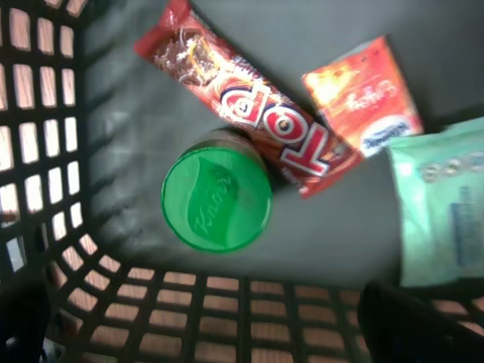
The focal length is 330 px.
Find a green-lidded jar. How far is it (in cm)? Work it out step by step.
Pixel: (215, 195)
Edge pixels: (185, 152), (253, 240)
Apparent span = √((253 - 185)² + (240 - 152)²) = 111 px
True span ≈ 5.4 cm
Depth = focal length × true span / apparent span = 330 × 5.4 / 111 = 16.1 cm
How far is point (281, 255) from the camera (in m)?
0.280
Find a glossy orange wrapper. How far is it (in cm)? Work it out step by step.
Pixel: (356, 87)
Edge pixels: (343, 57), (383, 146)
Apparent span = √((383 - 343)² + (146 - 57)²) = 98 px
True span ≈ 6.6 cm
Depth = focal length × true span / apparent span = 330 × 6.6 / 98 = 22.2 cm
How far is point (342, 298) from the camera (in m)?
0.264
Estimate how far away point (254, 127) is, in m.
0.236
